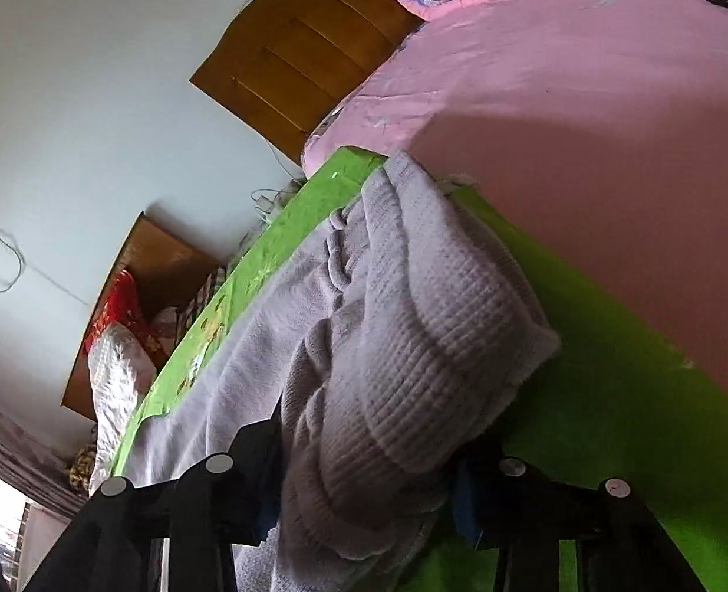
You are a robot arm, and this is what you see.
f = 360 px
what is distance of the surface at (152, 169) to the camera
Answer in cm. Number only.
144
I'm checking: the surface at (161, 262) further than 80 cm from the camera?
yes
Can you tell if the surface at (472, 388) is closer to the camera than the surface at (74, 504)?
yes
